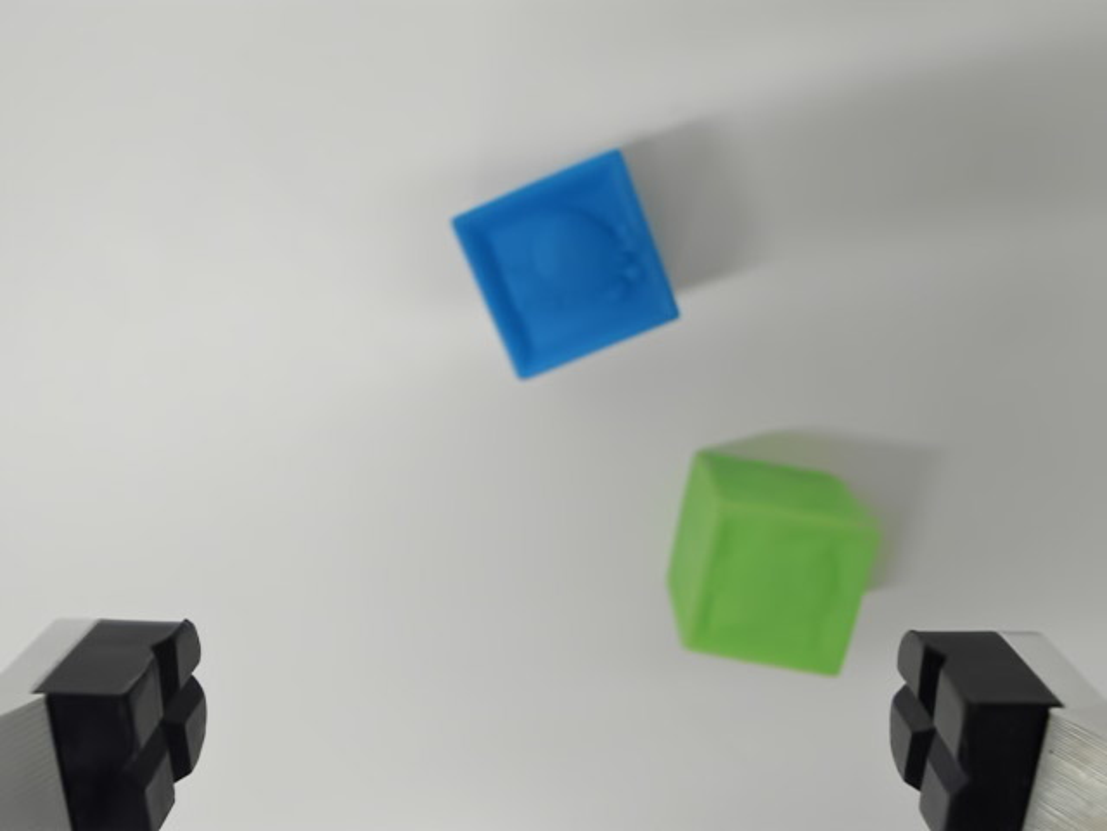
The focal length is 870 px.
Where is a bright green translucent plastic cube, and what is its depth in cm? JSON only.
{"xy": [774, 553], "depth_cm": 28.8}
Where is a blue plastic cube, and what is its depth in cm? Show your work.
Pixel: (563, 251)
Endpoints: (534, 182), (602, 347)
Size in the image = √((602 − 534)² + (347 − 182)²) = 178 px
Real size ≈ 5.4 cm
Distance from the camera = focal length × real size / size in the image = 870 × 5.4 / 178 = 26.4 cm
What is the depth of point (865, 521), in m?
0.288
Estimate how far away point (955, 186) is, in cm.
30.7
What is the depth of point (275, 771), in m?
0.369
